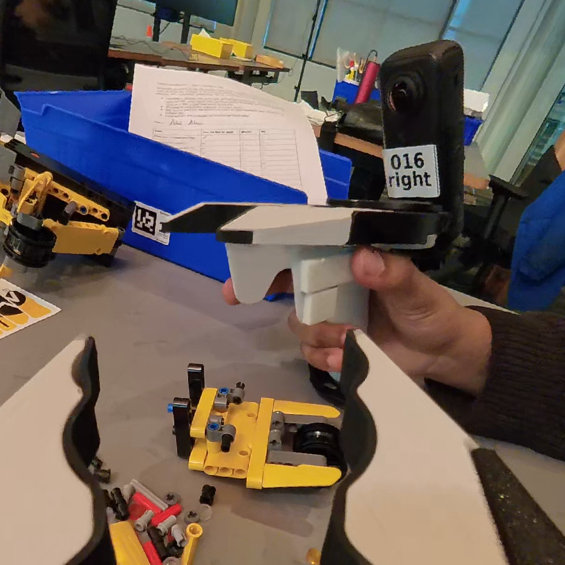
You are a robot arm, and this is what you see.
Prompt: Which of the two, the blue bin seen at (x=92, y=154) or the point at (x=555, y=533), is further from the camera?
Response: the blue bin seen at (x=92, y=154)

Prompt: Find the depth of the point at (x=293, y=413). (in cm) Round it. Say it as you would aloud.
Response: twenty-six centimetres

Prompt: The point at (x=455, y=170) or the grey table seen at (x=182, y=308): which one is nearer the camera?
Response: the point at (x=455, y=170)

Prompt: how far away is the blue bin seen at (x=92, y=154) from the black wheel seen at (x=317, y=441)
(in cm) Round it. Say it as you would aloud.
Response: thirty-three centimetres

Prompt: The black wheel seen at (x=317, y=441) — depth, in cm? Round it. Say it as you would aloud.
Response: twenty-four centimetres

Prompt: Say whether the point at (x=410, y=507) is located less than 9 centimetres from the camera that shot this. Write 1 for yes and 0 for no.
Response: 1

